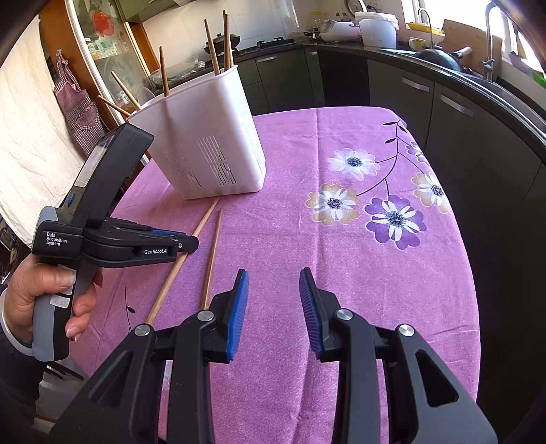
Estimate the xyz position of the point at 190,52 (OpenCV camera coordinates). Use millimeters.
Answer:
(-779, -1678, 1411)

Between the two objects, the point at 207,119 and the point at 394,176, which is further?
the point at 394,176

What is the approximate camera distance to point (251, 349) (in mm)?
159

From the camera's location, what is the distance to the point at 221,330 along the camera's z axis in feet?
0.241

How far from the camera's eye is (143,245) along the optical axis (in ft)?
0.479

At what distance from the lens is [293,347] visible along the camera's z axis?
153 mm

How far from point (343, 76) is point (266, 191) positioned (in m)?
1.103

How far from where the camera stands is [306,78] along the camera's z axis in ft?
4.663

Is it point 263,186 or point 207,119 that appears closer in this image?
point 207,119

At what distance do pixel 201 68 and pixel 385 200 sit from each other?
5.890ft

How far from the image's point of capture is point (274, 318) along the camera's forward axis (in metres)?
0.172

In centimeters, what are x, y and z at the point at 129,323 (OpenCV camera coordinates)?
(-17.5, 12.2, 19.6)

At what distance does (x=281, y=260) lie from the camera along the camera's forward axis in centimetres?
20.7

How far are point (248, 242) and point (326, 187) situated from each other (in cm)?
11.7

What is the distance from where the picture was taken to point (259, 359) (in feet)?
0.497

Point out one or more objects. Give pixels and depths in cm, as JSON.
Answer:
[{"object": "holder", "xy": [205, 147], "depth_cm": 22.1}, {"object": "round table", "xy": [341, 256], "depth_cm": 19.3}]

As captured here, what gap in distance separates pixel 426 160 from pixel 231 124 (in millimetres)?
279

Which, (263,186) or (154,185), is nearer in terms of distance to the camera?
(263,186)
